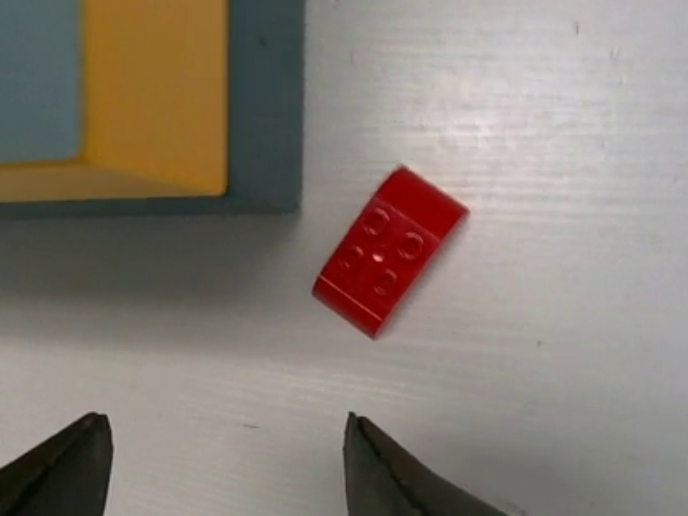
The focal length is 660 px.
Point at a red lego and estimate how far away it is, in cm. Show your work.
Pixel: (390, 250)
Edge pixels: (338, 314), (434, 186)
Span in the image = sqrt((434 - 338)^2 + (314 - 186)^2) = 160 px
Real span ≈ 6.1 cm
Depth = focal length * real span / span in the image = 660 * 6.1 / 160 = 25.2 cm
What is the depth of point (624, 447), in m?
0.245
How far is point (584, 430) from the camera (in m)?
0.249
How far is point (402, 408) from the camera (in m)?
0.272
